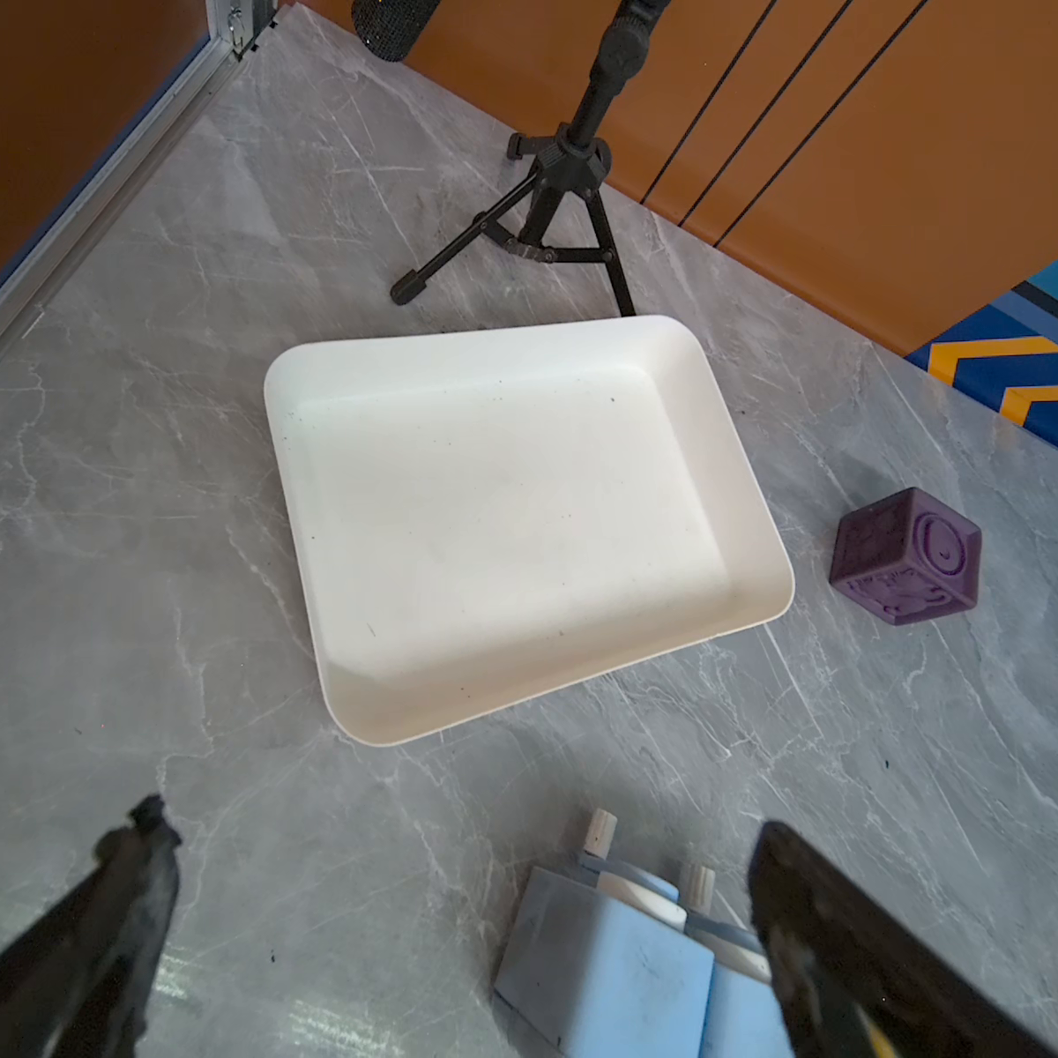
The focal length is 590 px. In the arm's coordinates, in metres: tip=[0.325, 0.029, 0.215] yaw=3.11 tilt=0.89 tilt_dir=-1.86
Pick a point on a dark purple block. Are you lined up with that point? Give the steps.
Dark purple block: at (906, 553)
Going straight down, the gripper lands at: (342, 805)
Gap right in the picture ≈ 0.322 m
Gap up in the picture ≈ 0.128 m
Picture right, in the arm's axes = (cos(yaw), sin(yaw)) = (cos(3.11), sin(3.11)) = (-1.000, 0.032)
Picture up, in the arm's axes = (-sin(yaw), cos(yaw)) = (-0.032, -1.000)
Move = gap right × picture right + gap up × picture up = 0.322 × (-1.000, 0.032) + 0.128 × (-0.032, -1.000) = (-0.326, -0.118) m
New position = tip + move = (0.325, 0.029) + (-0.326, -0.118) = (-0.001, -0.089) m
Length of the move = √((-0.326)² + (-0.118)²) = 0.347 m
Lined up (within 0.02 m)? 0.347 ≥ 0.02, so no
